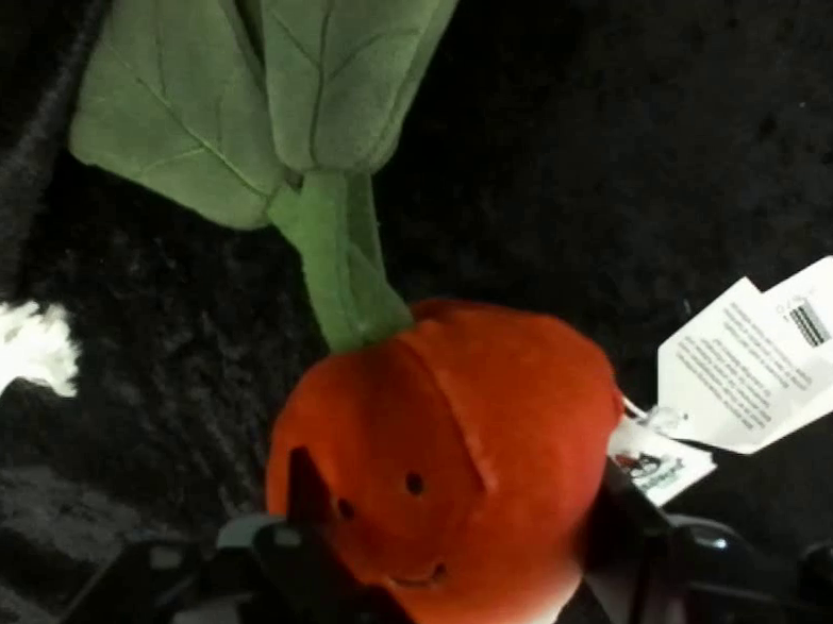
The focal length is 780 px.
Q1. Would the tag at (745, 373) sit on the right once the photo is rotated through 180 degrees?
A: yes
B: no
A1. B: no

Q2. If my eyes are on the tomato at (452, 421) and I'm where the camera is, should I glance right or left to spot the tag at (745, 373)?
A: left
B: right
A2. B: right

